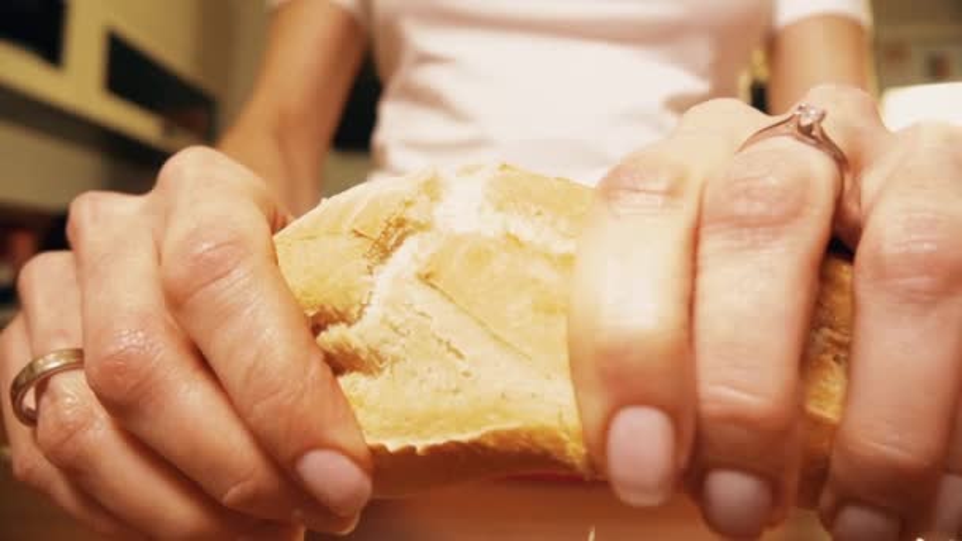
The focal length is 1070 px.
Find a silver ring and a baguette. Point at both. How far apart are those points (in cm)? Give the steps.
Silver ring: at (804, 133), depth ~ 22.9 cm
Baguette: at (484, 326), depth ~ 23.6 cm
Offset across the image ~ 8.0 cm
Depth offset = 23.6 - 22.9 = 0.7 cm
Total distance = sqrt(offset across the image**2 + depth offset**2) = sqrt(8.0**2 + 0.7**2) = 8.0 cm
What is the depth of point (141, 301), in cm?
27.1
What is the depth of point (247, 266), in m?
0.26
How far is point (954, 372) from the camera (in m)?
0.20
